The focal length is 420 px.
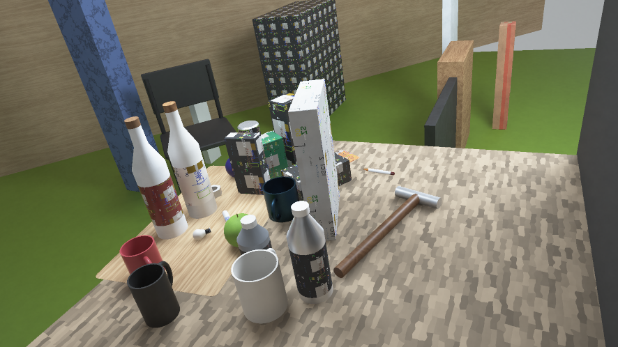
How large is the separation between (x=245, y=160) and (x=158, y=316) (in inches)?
18.08

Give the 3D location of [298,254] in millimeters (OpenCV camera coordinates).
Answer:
(-19, 140, 725)

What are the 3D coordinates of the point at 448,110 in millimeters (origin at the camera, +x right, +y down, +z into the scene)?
(760, -343, 2291)

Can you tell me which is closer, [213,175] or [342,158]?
[342,158]

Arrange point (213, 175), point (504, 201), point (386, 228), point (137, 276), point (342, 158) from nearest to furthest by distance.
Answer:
1. point (137, 276)
2. point (386, 228)
3. point (504, 201)
4. point (342, 158)
5. point (213, 175)

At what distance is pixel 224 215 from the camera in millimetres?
1058

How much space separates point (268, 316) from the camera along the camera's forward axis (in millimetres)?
748

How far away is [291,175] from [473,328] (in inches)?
22.12

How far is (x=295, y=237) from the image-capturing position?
28.18 inches

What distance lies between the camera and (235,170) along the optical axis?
1.132 meters

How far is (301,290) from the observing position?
77.2 cm

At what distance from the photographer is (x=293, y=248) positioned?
724mm

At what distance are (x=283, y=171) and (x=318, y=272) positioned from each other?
0.418 m

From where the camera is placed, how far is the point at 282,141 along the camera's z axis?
1163 millimetres

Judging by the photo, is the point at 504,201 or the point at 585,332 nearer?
the point at 585,332

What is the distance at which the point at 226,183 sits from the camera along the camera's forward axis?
1233 millimetres

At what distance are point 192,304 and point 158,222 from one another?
0.872ft
